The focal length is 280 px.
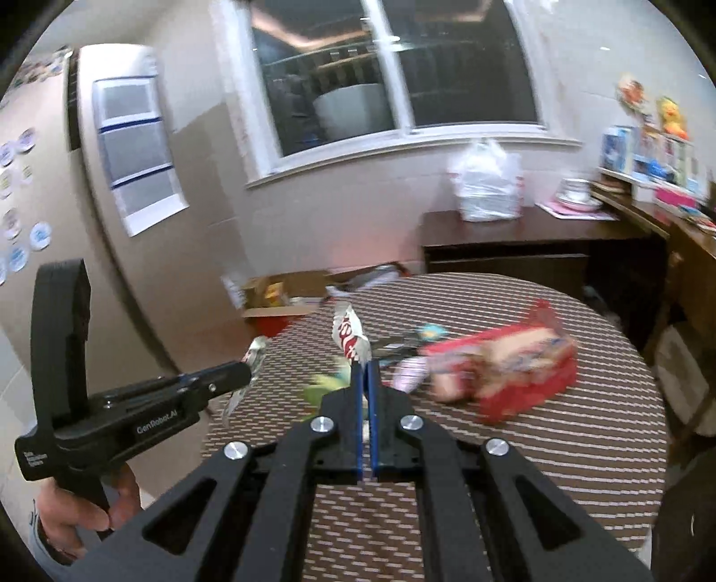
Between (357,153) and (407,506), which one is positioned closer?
(407,506)

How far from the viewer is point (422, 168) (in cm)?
106.0

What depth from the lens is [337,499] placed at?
19.9 cm

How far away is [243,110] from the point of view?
1.045 meters

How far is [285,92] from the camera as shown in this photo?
1122 millimetres

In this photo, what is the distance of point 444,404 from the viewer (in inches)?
10.56

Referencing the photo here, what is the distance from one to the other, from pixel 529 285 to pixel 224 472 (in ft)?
1.591

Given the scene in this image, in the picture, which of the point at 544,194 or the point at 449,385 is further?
the point at 544,194

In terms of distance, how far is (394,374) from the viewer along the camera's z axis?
0.321 metres

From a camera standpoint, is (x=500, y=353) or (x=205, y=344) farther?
(x=205, y=344)

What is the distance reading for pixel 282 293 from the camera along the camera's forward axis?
56.60 inches

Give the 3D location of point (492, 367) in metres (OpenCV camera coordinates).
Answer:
(0.127, 0.066, 0.238)

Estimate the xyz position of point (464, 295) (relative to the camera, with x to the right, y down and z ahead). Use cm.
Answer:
(17.2, -0.6, 43.2)

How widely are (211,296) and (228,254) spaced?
558 mm

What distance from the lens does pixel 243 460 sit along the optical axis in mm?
60

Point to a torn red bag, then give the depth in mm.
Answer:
[514,371], 220 mm

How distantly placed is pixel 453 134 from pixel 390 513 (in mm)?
1253

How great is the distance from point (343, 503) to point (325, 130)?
1.492 meters
